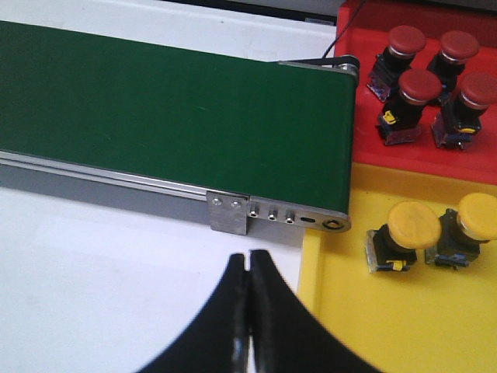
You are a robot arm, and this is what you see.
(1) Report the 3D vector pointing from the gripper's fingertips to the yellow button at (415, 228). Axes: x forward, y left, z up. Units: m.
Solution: (0.158, -0.117, -0.005)
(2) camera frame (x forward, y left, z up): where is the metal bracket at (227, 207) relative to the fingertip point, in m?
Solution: (0.195, 0.019, 0.007)
